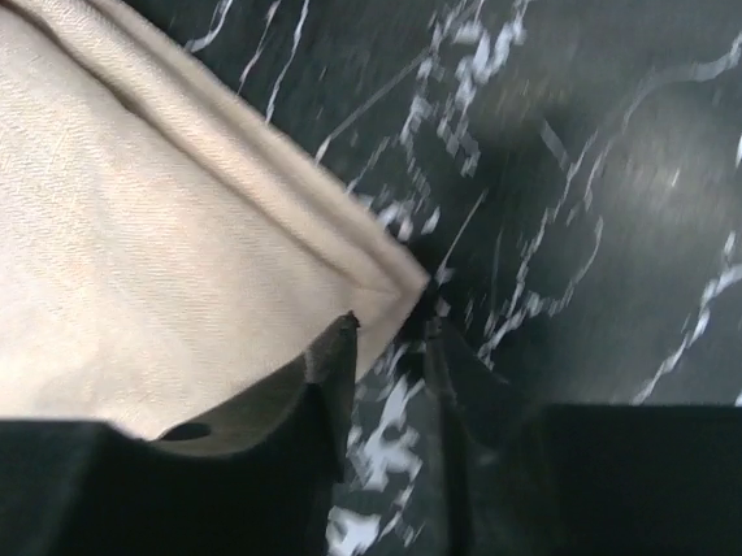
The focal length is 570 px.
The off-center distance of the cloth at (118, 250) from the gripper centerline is 89 millimeters left.
